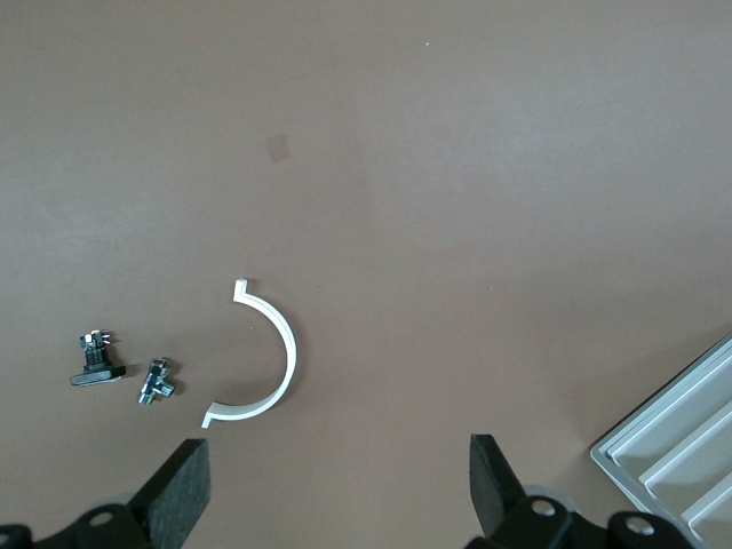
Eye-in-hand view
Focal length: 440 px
Input: Distance between end-effector fingertips and the white strip at (x=222, y=412)?
Output: Straight-line range from the fingertips to the white strip at (x=222, y=412): 17.4 in.
